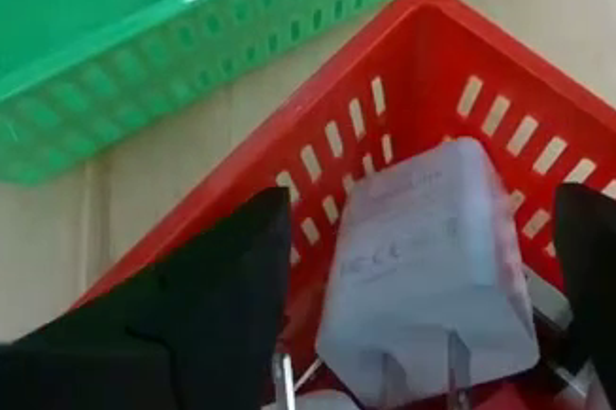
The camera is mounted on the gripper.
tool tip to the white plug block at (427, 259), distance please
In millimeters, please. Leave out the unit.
12
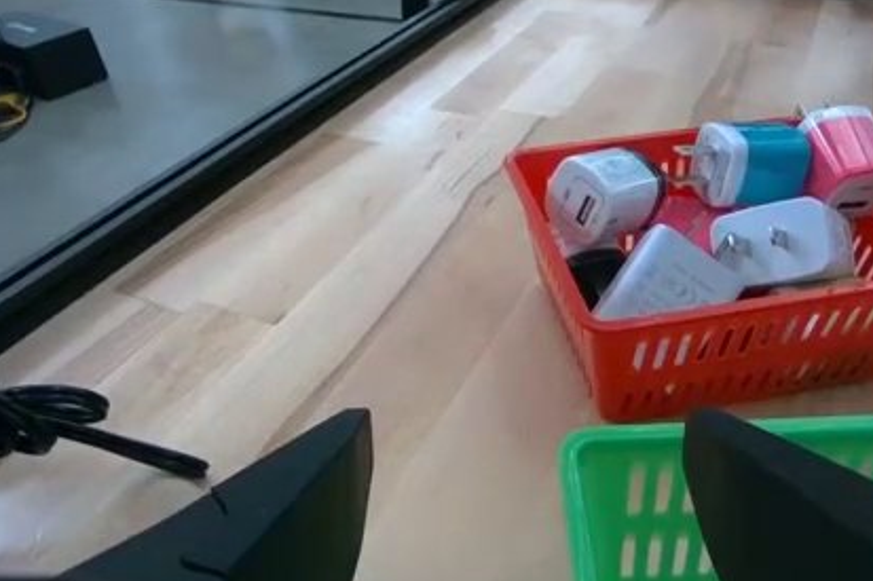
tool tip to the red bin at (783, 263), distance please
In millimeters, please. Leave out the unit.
163
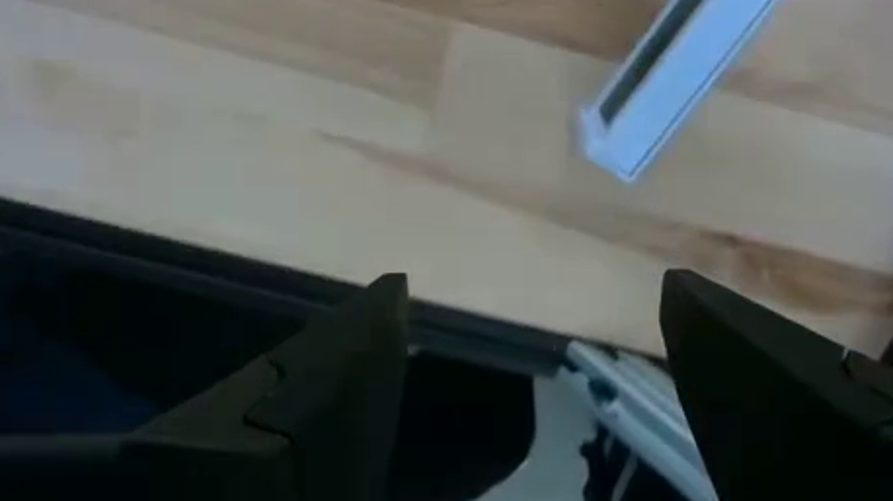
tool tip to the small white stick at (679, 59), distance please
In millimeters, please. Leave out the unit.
80
